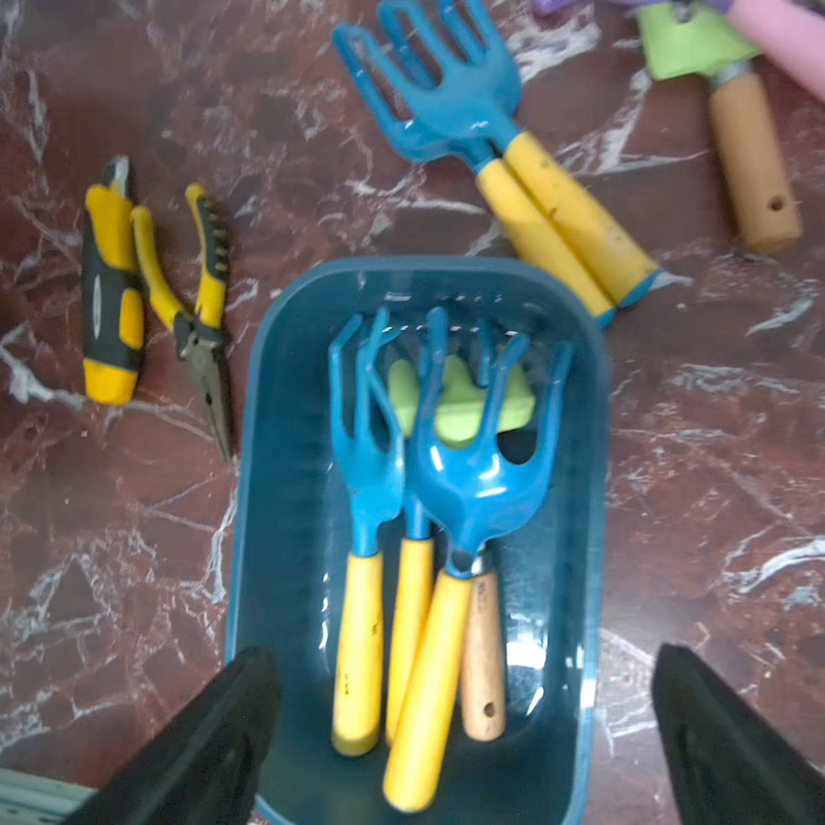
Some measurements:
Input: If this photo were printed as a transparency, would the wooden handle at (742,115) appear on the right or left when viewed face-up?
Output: right
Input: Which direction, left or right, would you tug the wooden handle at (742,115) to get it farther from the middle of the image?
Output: right
